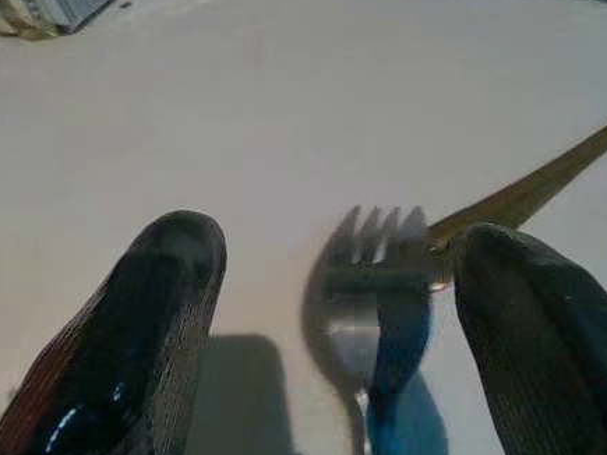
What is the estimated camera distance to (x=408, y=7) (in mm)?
239

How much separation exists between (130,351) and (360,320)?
0.08 meters

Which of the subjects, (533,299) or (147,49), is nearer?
(533,299)

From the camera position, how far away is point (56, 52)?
28.4cm

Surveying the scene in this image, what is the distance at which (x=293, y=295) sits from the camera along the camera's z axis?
6.47 inches

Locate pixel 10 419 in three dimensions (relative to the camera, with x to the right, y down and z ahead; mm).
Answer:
(-32, 21, 63)

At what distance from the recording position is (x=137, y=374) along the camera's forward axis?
0.06 metres

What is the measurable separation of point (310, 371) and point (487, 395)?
0.06m

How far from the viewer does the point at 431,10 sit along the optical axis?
0.766 ft

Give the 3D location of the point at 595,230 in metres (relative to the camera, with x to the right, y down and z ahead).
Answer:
(0.079, 0.001, 0.155)

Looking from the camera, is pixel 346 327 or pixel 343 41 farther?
pixel 343 41

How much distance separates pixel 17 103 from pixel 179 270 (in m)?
0.23

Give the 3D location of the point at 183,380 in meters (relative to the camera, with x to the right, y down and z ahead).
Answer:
(-0.017, 0.021, 0.079)

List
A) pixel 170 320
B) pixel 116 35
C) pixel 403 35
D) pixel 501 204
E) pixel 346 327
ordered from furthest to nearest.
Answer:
pixel 116 35
pixel 403 35
pixel 501 204
pixel 346 327
pixel 170 320

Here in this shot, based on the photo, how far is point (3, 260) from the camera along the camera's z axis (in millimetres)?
203

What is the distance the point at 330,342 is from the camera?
145 millimetres

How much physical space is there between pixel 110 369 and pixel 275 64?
0.19m

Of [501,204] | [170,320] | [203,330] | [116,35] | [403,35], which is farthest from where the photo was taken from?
[116,35]

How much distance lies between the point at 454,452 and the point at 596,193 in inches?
3.30

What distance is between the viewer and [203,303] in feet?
0.30

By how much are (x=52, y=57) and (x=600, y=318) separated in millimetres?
285

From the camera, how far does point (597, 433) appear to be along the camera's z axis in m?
0.06

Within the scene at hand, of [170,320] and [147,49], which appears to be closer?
[170,320]
